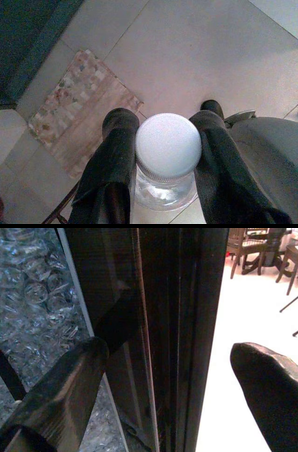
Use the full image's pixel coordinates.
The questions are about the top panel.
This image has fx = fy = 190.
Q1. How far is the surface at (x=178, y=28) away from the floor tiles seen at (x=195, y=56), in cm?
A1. 10.6 centimeters

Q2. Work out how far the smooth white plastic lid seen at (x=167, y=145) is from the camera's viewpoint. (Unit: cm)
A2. 7.8 centimeters

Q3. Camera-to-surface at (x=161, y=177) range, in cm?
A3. 7.5 centimeters

